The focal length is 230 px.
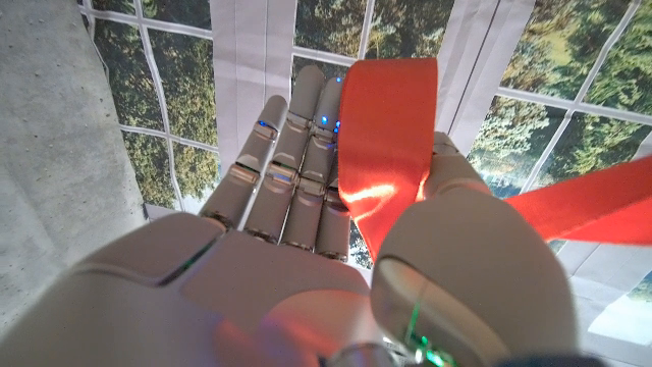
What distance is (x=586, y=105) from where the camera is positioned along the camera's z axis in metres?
0.34

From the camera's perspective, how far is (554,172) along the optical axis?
0.39 metres

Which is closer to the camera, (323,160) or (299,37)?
(323,160)

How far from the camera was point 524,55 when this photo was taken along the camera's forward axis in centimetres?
32.8

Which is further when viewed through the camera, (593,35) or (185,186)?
(185,186)

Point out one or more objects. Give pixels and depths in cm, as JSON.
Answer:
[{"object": "ribbon", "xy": [385, 134], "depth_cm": 9.8}]

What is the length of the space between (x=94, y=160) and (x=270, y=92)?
0.50 m

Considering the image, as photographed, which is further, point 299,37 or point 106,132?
point 106,132

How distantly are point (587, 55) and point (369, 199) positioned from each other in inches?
17.34

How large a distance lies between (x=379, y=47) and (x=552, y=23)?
232mm

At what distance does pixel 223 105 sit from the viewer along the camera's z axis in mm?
450

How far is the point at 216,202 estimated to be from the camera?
9.5 cm

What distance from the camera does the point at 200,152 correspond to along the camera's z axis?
507 mm

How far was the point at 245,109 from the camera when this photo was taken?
0.45 meters

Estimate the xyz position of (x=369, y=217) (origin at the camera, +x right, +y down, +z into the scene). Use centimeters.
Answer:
(1.9, 1.2, 11.1)

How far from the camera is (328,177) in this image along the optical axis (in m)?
0.12

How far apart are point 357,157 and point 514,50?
382mm

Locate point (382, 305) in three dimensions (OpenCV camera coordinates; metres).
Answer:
(0.013, 0.025, 0.055)
